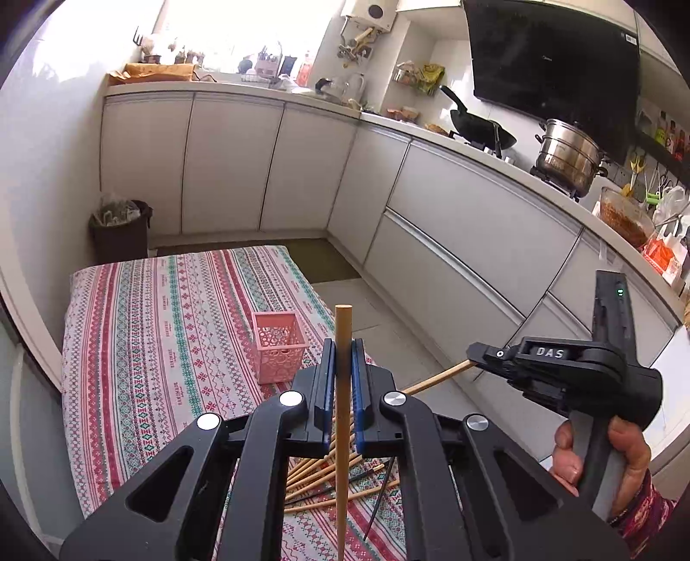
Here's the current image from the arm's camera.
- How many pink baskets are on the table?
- One
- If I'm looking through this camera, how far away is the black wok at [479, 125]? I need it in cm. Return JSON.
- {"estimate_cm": 81.6}
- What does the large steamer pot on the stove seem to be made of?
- Shiny metal
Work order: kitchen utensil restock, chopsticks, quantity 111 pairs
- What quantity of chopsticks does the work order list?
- 111 pairs
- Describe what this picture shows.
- A gripper holds a chopstick above a cloth-covered table in a kitchen with white cabinets, while a hand at the right holds another black gripping tool.
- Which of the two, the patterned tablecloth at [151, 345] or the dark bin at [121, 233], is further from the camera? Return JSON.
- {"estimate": "dark bin"}
